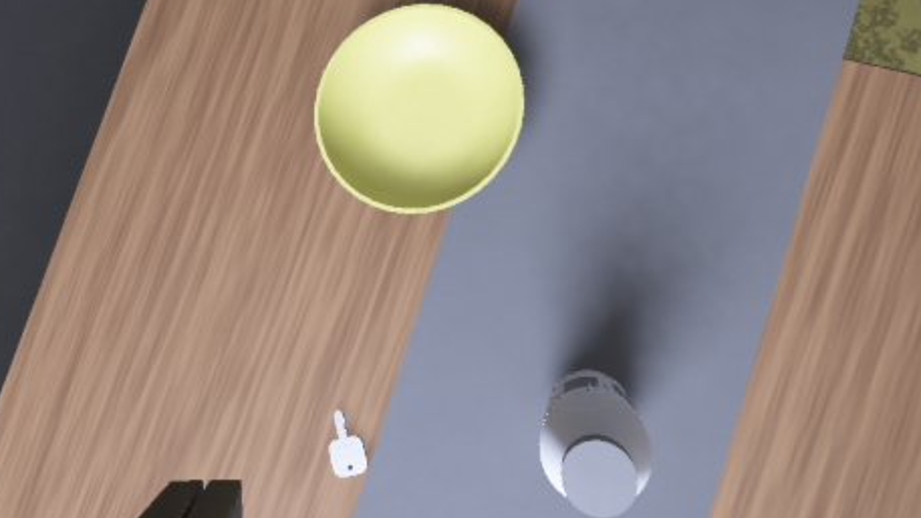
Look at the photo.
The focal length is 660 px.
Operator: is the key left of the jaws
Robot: no
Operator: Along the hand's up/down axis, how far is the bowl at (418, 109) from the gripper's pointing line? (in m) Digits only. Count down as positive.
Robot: -0.127
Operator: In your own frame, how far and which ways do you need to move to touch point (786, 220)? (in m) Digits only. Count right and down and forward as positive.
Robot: (+0.287, -0.049, +0.265)
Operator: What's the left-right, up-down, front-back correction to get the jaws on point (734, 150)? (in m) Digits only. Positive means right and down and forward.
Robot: (+0.262, -0.094, +0.279)
